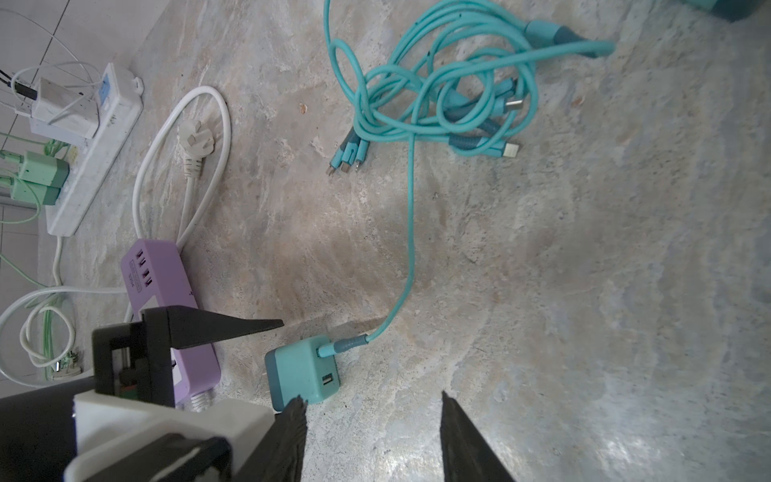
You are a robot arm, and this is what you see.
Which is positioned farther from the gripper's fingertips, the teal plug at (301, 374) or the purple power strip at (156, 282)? The purple power strip
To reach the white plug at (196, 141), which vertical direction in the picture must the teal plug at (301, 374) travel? Up
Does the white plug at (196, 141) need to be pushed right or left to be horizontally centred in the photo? Right
